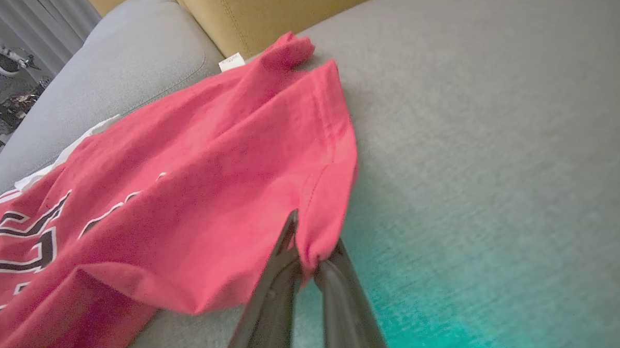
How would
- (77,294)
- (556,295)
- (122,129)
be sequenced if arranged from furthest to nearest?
(122,129) > (77,294) > (556,295)

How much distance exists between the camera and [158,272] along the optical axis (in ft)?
0.385

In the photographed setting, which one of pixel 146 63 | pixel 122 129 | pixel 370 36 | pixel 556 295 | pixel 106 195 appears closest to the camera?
pixel 556 295

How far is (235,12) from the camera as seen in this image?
1.331ft

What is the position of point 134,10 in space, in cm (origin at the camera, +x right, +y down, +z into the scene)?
(-87.7, -82.0, 130.3)

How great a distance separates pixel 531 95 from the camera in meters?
0.140

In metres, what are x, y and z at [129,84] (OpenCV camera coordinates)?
(-0.336, -0.167, 0.480)

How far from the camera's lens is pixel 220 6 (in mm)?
403

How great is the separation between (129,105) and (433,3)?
485mm

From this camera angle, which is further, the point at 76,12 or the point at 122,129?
the point at 76,12

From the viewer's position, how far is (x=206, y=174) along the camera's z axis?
0.136 meters

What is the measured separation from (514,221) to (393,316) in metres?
0.062

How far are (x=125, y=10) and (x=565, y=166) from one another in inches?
79.76

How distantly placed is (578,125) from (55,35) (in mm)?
3934

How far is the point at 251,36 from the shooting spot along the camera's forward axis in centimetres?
43.4

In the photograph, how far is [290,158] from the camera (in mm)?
142

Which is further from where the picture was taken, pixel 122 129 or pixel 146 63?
pixel 146 63

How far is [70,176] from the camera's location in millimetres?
179

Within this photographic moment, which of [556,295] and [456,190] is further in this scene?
[456,190]

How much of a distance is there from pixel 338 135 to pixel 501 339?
10.9cm

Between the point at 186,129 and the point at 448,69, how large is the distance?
189mm

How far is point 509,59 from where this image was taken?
165mm

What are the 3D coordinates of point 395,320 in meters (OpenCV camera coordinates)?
(0.031, 0.053, 0.089)
